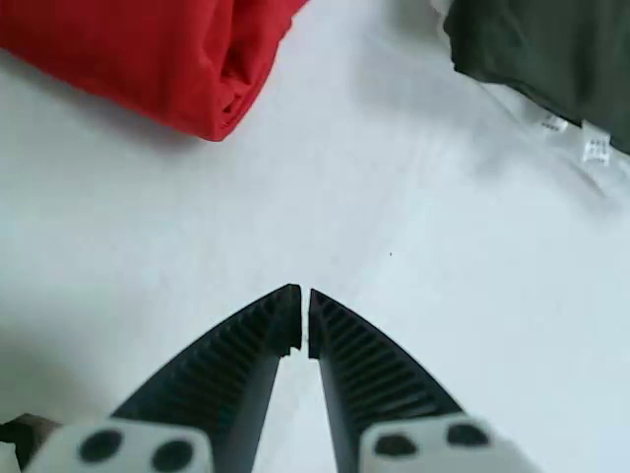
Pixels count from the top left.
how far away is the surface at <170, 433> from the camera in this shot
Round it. 7 cm.
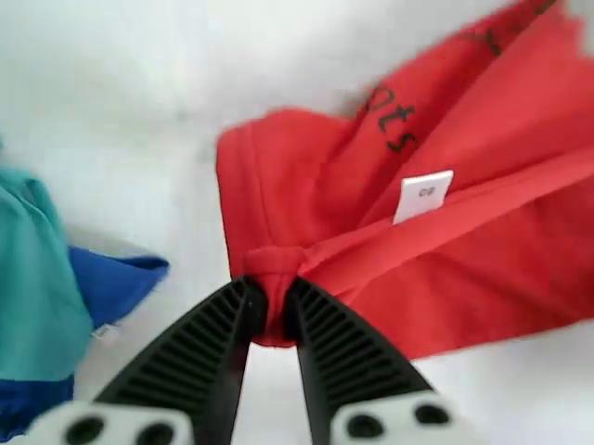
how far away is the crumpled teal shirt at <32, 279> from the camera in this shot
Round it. 18 cm.
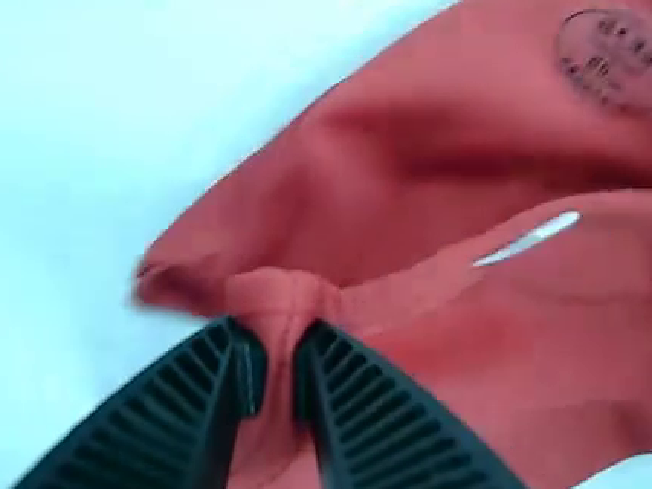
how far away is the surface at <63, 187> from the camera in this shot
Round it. 22 cm.
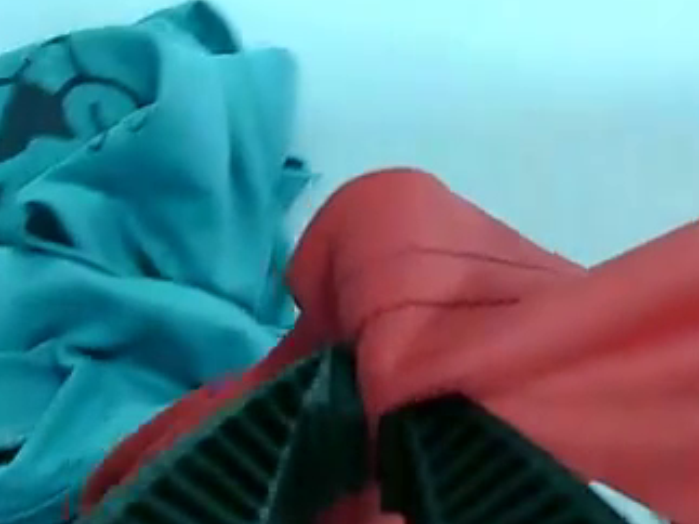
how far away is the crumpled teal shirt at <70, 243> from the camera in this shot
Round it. 27 cm.
